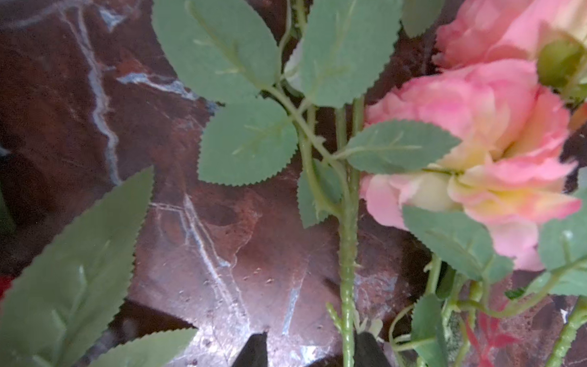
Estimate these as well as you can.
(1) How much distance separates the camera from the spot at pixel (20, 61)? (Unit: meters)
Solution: 0.104m.
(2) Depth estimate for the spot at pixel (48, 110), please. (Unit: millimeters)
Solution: 106mm.
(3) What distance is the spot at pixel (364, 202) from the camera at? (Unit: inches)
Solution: 4.9in.
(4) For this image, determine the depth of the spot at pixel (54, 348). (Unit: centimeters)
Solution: 8.3cm.
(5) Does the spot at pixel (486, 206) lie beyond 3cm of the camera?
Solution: Yes.
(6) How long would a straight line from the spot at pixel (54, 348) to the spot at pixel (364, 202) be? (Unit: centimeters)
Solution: 11.8cm.
